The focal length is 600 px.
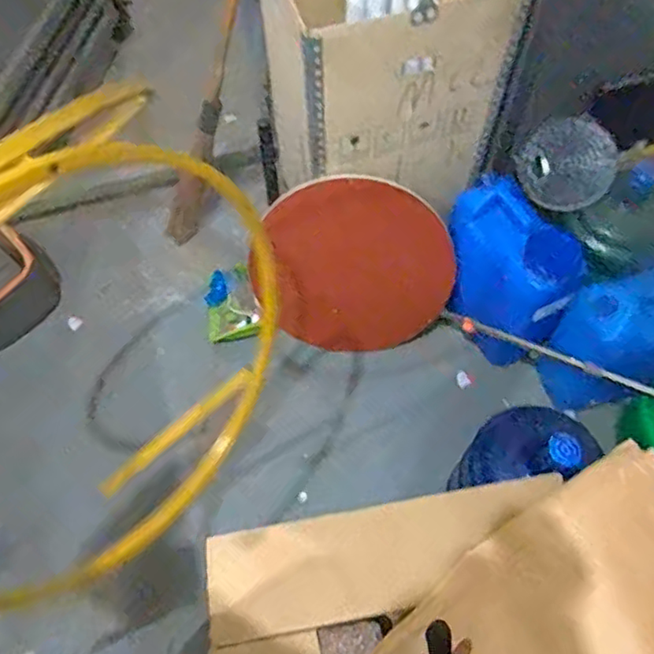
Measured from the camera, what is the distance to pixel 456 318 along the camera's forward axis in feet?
4.936

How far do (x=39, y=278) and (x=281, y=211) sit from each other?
69.7cm

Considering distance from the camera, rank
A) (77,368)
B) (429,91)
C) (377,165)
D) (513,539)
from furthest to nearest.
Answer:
(77,368) > (377,165) > (429,91) > (513,539)

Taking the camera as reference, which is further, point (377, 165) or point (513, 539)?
point (377, 165)

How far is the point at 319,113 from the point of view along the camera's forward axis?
116.4cm

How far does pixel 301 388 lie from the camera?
1547 millimetres

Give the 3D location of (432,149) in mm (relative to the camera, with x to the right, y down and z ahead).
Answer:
(236, -395, 1341)

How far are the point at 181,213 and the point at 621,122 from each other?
1152mm

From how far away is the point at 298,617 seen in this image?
2.881ft

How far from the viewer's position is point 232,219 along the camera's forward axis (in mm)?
1719

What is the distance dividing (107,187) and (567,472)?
1.449m

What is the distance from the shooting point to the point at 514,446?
121.2 centimetres

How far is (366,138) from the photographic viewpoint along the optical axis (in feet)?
4.138

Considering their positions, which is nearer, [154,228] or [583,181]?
[583,181]

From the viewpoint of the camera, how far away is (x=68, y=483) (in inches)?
55.93

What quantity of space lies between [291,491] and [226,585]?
1.834 feet

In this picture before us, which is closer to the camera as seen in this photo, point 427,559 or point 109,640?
point 427,559

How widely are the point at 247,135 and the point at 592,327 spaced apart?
41.92 inches

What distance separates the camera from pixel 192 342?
1634mm

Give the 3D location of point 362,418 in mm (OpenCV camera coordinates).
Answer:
(89, 232, 1537)

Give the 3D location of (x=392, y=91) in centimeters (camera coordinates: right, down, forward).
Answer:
(12.8, -46.1, 117.7)

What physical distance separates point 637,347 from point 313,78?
85.3cm

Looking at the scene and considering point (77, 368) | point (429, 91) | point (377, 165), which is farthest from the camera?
point (77, 368)
